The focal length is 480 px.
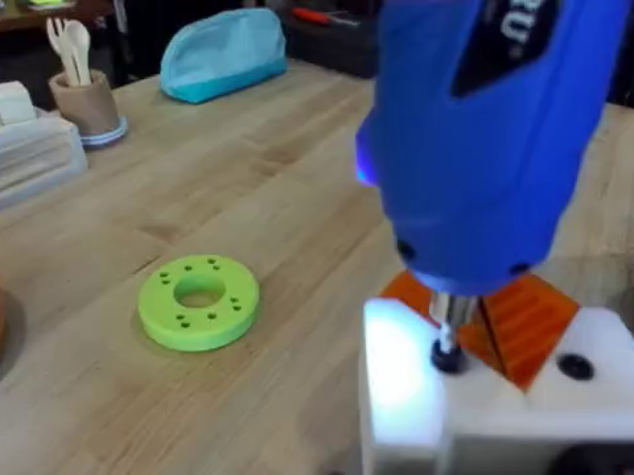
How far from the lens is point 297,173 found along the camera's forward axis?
1.807ft

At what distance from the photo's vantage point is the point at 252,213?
485 mm

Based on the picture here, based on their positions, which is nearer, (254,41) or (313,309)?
(313,309)

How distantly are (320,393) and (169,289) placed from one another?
0.452 feet

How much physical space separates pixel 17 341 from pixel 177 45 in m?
0.43

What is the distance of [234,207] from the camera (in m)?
0.49

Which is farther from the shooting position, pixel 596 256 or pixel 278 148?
pixel 278 148

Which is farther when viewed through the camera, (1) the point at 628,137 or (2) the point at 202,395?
(1) the point at 628,137

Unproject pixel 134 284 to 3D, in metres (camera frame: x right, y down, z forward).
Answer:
(-0.148, 0.038, 0.397)

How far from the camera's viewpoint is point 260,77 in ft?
2.46

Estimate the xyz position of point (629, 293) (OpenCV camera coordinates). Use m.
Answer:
(0.283, 0.051, 0.422)

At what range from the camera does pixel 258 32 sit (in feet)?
2.39

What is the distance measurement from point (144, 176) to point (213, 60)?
0.24 metres

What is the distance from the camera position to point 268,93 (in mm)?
729

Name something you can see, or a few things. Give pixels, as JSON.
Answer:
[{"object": "holder", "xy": [503, 397]}]

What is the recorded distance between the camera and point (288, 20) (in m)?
0.83

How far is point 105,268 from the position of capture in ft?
1.34

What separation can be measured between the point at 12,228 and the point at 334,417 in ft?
1.10
